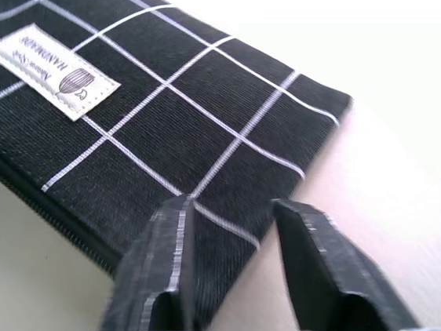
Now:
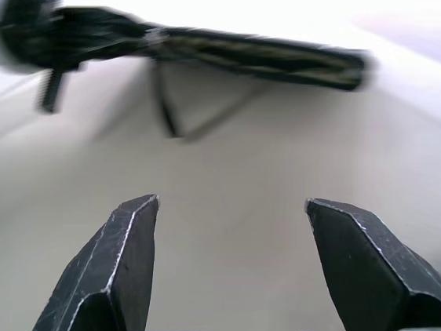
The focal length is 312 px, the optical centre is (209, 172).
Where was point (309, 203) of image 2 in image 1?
on the gripper
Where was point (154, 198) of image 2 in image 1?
on the gripper
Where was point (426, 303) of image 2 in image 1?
on the gripper
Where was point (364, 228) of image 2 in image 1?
on the gripper
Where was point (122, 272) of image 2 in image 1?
on the gripper
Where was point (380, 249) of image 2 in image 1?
on the gripper
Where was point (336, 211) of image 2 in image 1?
on the gripper
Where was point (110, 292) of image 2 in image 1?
on the gripper
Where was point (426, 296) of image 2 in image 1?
on the gripper
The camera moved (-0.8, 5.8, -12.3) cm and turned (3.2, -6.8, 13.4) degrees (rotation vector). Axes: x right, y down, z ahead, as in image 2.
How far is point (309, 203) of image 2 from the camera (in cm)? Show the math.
Same point in image 1: it moves with the camera, so can't triangulate
Depth by eye ≈ 10.3 cm
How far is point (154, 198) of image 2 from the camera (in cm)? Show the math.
Same point in image 1: it moves with the camera, so can't triangulate
Depth by eye ≈ 9.4 cm
